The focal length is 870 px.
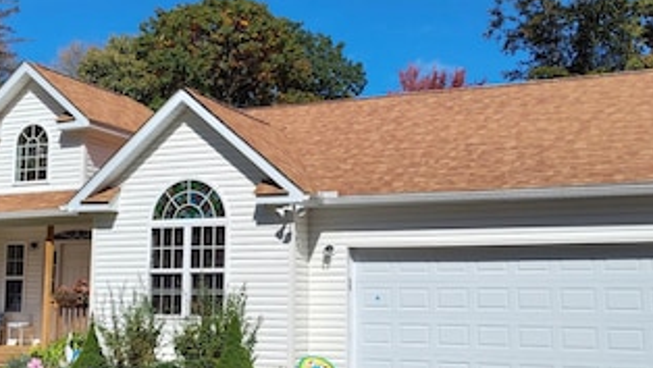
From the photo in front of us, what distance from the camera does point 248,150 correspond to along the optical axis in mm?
14430

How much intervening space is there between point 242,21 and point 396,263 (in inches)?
789

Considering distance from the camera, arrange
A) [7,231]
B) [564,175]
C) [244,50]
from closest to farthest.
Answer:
1. [564,175]
2. [7,231]
3. [244,50]

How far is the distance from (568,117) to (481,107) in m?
1.87

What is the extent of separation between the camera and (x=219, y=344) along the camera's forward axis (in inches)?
551

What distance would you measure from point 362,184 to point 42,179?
8.02 m

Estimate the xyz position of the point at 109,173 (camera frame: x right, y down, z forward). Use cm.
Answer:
(-395, -19, 1550)

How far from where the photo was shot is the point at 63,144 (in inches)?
735

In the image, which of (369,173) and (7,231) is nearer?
(369,173)

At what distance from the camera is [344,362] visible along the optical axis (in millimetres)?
14418

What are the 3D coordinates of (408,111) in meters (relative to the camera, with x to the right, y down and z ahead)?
(1.64, -1.47, 17.78)

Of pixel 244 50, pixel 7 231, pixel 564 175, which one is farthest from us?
pixel 244 50

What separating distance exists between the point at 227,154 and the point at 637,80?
7.80 m

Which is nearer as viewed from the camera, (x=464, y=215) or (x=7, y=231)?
(x=464, y=215)

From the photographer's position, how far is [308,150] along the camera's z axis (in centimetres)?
1682

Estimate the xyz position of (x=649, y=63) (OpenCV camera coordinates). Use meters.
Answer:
(9.65, -3.62, 27.02)

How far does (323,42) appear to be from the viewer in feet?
121

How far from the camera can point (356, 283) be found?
14564 mm

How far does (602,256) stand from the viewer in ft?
43.5

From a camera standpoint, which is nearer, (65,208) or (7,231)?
(65,208)

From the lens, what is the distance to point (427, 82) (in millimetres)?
35599

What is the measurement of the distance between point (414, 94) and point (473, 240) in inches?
217

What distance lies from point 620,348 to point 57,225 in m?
11.3
